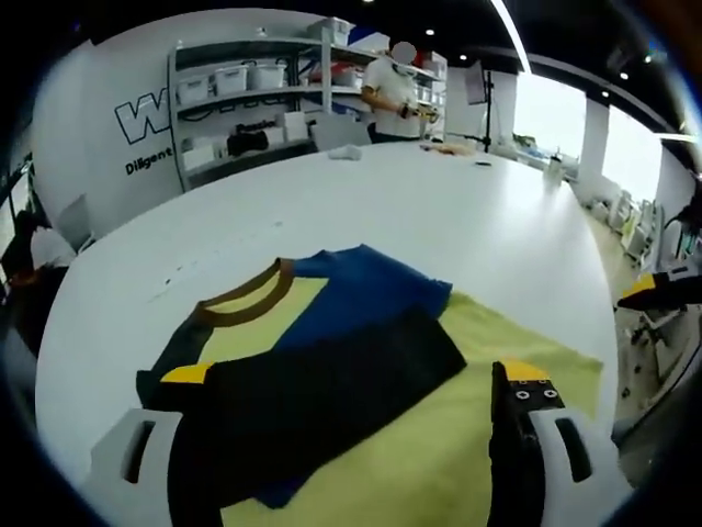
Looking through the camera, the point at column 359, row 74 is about 83.7 in away.
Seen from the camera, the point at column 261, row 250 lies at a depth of 13.4 in.
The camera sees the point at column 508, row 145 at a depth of 98.2 in.
